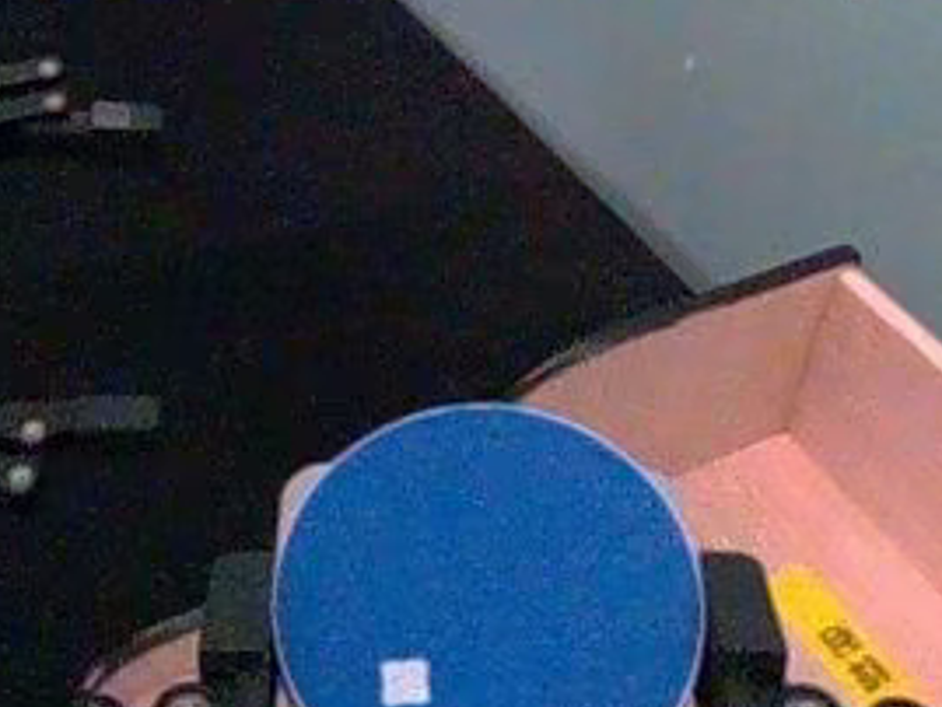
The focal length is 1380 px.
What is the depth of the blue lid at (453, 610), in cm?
14.5
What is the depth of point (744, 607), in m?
0.149
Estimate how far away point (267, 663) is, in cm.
14.5
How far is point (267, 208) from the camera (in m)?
0.543
